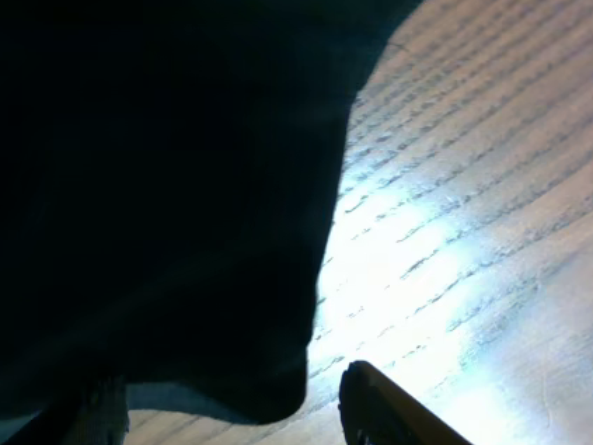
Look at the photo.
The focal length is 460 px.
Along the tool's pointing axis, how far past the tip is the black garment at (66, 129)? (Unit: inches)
0.5 inches
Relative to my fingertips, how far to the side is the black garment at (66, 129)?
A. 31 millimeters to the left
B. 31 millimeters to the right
A
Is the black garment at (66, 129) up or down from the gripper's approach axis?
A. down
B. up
B
